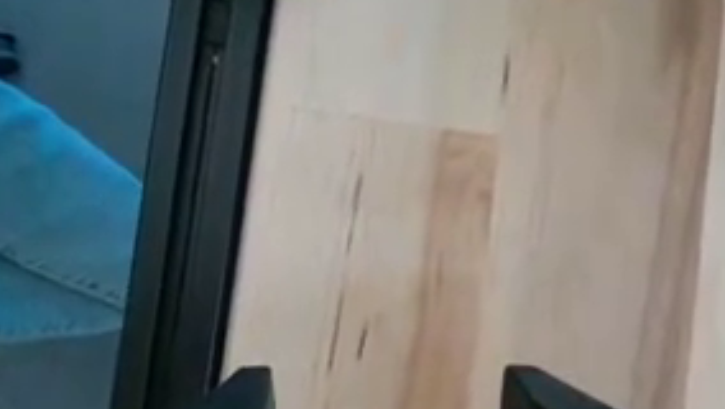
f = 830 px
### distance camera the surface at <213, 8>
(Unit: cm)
18.3 centimetres

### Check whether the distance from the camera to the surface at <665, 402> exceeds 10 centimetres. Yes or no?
yes

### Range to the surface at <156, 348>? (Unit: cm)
17.2 centimetres

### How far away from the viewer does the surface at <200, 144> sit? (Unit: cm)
17.9 centimetres

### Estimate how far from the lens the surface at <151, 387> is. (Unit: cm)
17.1 centimetres

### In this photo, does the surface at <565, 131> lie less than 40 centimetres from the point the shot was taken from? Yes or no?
yes

